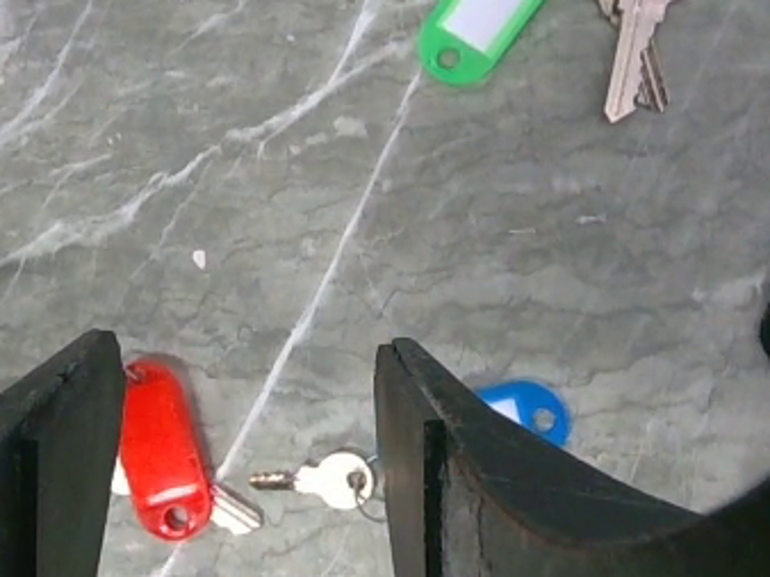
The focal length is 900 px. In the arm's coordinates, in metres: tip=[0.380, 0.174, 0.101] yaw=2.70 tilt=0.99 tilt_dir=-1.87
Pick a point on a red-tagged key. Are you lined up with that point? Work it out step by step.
Red-tagged key: pixel (169, 489)
Where the gripper would land, going straight down: (345, 339)
Error right in the image ≈ -0.047 m
Error up in the image ≈ -0.040 m
Image right, in the arm's axes = (cos(yaw), sin(yaw)) = (cos(2.70), sin(2.70)) = (-0.904, 0.427)
Image up, in the arm's axes = (-sin(yaw), cos(yaw)) = (-0.427, -0.904)
Move = error right × image right + error up × image up = -0.047 × (-0.904, 0.427) + (-0.040) × (-0.427, -0.904) = (0.060, 0.016) m
New position = tip + move = (0.380, 0.174) + (0.060, 0.016) = (0.440, 0.190) m
Distance to move = √(0.060² + 0.016²) = 0.062 m
Lined up (within 0.02 m)? 0.062 ≥ 0.02, so no
